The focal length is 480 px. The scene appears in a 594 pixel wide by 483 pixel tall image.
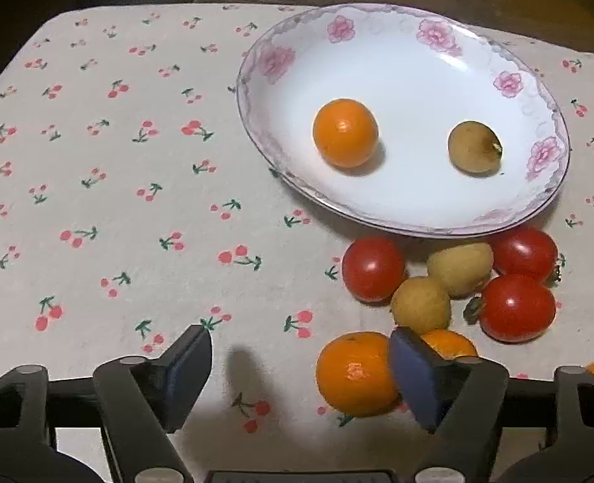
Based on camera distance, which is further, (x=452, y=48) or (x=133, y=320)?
(x=452, y=48)

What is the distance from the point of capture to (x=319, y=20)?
0.921 ft

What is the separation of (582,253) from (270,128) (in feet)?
0.606

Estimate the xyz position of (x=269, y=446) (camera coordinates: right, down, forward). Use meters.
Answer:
(-0.011, 0.081, 0.177)

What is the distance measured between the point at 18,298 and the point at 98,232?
0.172 feet

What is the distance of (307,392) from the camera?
7.46 inches

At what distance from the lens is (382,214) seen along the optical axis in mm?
225

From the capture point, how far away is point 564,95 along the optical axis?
0.301 metres

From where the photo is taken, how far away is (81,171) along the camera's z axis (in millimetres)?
241

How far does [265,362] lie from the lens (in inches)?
7.67

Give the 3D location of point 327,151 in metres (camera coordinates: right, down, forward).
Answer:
(0.015, -0.044, 0.230)

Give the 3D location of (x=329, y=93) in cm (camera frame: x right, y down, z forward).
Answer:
(1.9, -8.8, 27.4)

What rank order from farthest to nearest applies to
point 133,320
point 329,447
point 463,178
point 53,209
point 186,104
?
1. point 186,104
2. point 463,178
3. point 53,209
4. point 133,320
5. point 329,447

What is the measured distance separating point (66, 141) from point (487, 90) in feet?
0.862

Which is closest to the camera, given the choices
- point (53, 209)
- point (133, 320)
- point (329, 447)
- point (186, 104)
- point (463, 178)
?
point (329, 447)

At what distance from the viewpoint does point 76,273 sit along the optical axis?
208 millimetres

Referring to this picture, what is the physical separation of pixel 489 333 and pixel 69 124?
0.258 m

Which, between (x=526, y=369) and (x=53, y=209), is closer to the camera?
(x=526, y=369)

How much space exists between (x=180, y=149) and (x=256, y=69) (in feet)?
0.200

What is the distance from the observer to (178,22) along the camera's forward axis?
1.039 feet

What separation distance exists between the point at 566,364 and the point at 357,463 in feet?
0.370

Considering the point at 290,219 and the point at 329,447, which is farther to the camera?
the point at 290,219

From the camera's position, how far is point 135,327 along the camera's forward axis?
0.649ft
